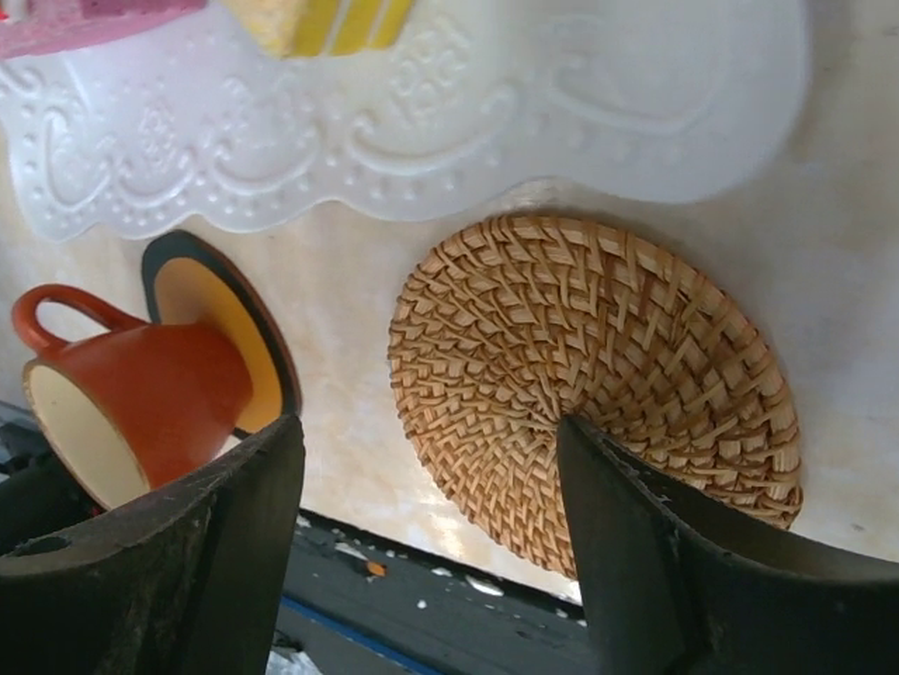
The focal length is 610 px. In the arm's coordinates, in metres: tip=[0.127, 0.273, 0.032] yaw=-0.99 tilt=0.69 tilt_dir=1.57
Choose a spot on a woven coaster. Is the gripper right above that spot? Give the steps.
Woven coaster: pixel (583, 352)
Where the gripper would land: (471, 391)
Offset right in the image ~ 0.030 m
Offset up in the image ~ 0.021 m
Image right, in the arm's axes = (cos(yaw), sin(yaw)) = (cos(-0.99), sin(-0.99)) = (0.549, -0.836)
Image up, in the arm's axes = (-sin(yaw), cos(yaw)) = (0.836, 0.549)
Move = offset right * image right + offset up * image up = 0.030 * (0.549, -0.836) + 0.021 * (0.836, 0.549) = (0.034, -0.014) m
New position = tip + move = (0.127, 0.273) + (0.034, -0.014) = (0.161, 0.259) m
Distance to move = sqrt(0.034**2 + (-0.014)**2) = 0.037 m
Lined up (within 0.02 m)? 0.037 >= 0.02, so no
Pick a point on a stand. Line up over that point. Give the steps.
Stand: pixel (415, 127)
Where the gripper would land: (471, 391)
Offset right in the image ~ -0.010 m
Offset up in the image ~ 0.067 m
Image right, in the arm's axes = (cos(yaw), sin(yaw)) = (cos(-0.99), sin(-0.99)) = (0.549, -0.836)
Image up, in the arm's axes = (-sin(yaw), cos(yaw)) = (0.836, 0.549)
Move = offset right * image right + offset up * image up = -0.010 * (0.549, -0.836) + 0.067 * (0.836, 0.549) = (0.051, 0.045) m
New position = tip + move = (0.127, 0.273) + (0.051, 0.045) = (0.178, 0.318) m
Distance to move = sqrt(0.051**2 + 0.045**2) = 0.068 m
Lined up to begin with (within 0.02 m)? 0.068 >= 0.02, so no
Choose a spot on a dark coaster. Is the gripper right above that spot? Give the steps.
Dark coaster: pixel (221, 315)
Where the gripper would land: (471, 391)
Offset right in the image ~ -0.107 m
Offset up in the image ~ -0.010 m (measured parallel to the ground, though from here the point appears above the landing spot)
Image right, in the arm's axes = (cos(yaw), sin(yaw)) = (cos(-0.99), sin(-0.99)) = (0.549, -0.836)
Image up, in the arm's axes = (-sin(yaw), cos(yaw)) = (0.836, 0.549)
Move = offset right * image right + offset up * image up = -0.107 * (0.549, -0.836) + (-0.010) * (0.836, 0.549) = (-0.067, 0.084) m
New position = tip + move = (0.127, 0.273) + (-0.067, 0.084) = (0.060, 0.357) m
Distance to move = sqrt((-0.067)**2 + 0.084**2) = 0.107 m
Lined up (within 0.02 m)? 0.107 >= 0.02, so no
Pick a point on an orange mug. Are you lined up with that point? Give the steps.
Orange mug: pixel (134, 400)
Where the gripper would land: (471, 391)
Offset right in the image ~ -0.092 m
Offset up in the image ~ -0.015 m
Image right, in the arm's axes = (cos(yaw), sin(yaw)) = (cos(-0.99), sin(-0.99)) = (0.549, -0.836)
Image up, in the arm's axes = (-sin(yaw), cos(yaw)) = (0.836, 0.549)
Move = offset right * image right + offset up * image up = -0.092 * (0.549, -0.836) + (-0.015) * (0.836, 0.549) = (-0.063, 0.069) m
New position = tip + move = (0.127, 0.273) + (-0.063, 0.069) = (0.064, 0.342) m
Distance to move = sqrt((-0.063)**2 + 0.069**2) = 0.093 m
Lined up (within 0.02 m)? 0.093 >= 0.02, so no
